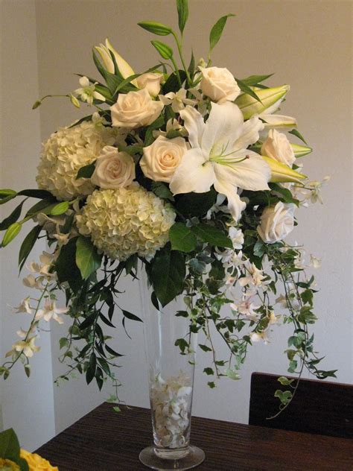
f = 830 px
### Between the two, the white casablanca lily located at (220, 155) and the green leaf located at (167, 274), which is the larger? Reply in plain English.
The white casablanca lily, by longest dimension.

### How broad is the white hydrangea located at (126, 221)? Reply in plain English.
0.17 m

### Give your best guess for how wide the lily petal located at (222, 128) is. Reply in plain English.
Best guess: 0.06 m.

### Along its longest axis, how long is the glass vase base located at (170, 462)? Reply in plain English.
Estimated 0.13 m.

